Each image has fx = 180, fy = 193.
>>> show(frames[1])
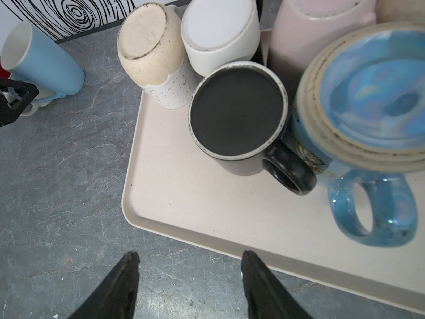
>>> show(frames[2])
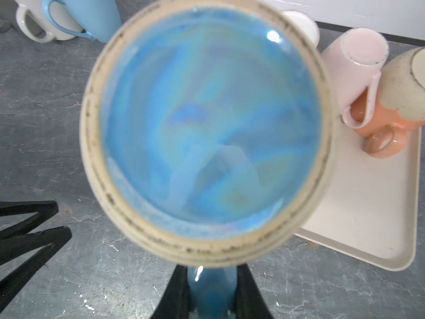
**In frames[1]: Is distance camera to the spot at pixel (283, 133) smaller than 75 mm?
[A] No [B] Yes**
A

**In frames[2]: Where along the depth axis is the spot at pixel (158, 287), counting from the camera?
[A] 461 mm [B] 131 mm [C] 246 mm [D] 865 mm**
C

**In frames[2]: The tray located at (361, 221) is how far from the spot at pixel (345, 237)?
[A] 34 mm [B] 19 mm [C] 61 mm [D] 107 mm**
A

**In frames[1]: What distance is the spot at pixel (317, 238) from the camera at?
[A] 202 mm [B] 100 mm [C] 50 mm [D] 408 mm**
A

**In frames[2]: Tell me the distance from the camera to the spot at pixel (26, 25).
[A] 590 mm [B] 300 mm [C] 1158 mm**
B

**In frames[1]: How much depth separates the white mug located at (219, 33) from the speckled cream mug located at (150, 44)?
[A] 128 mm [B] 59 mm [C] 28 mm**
C

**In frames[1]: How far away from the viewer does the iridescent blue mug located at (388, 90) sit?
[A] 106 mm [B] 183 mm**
A

